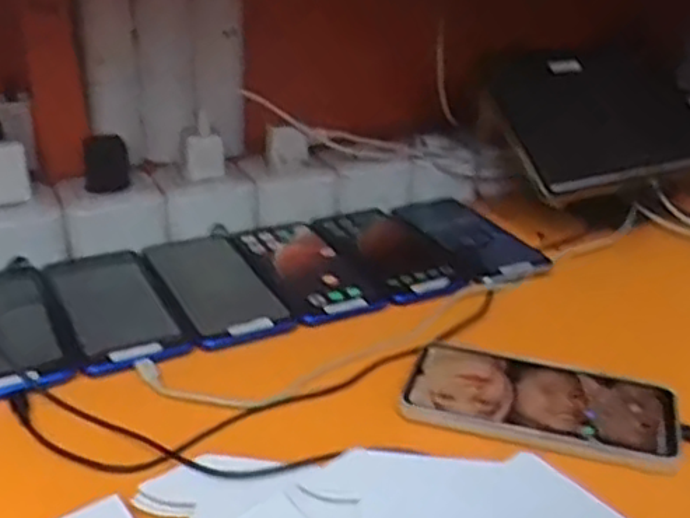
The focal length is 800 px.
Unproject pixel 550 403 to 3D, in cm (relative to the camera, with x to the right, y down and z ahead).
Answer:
(13.0, 9.1, 50.5)

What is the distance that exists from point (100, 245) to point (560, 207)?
0.442 m

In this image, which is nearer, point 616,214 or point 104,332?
point 104,332

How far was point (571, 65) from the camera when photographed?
79.6cm

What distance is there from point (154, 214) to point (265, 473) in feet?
1.076

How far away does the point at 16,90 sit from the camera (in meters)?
0.733

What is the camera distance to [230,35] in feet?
2.489

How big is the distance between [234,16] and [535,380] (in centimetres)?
44.8

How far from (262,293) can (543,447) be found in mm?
249

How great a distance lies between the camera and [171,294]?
62.2 centimetres

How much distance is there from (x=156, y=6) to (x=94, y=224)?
21.2 cm

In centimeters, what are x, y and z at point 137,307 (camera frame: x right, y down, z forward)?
(-15.3, 3.5, 60.2)

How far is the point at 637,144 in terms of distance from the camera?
0.844m

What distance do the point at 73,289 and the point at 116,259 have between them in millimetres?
62

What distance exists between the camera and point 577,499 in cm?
43.2

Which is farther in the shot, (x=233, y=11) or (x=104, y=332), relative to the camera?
(x=233, y=11)

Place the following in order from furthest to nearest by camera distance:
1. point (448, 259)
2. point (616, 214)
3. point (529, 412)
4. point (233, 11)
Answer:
point (616, 214) → point (233, 11) → point (448, 259) → point (529, 412)

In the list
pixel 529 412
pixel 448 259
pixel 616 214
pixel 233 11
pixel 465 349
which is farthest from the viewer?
pixel 616 214

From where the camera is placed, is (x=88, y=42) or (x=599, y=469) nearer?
(x=599, y=469)

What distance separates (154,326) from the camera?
0.579m

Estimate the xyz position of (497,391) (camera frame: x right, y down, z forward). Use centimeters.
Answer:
(9.8, 8.5, 51.3)

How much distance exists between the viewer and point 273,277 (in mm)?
649

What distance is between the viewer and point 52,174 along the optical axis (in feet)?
2.386
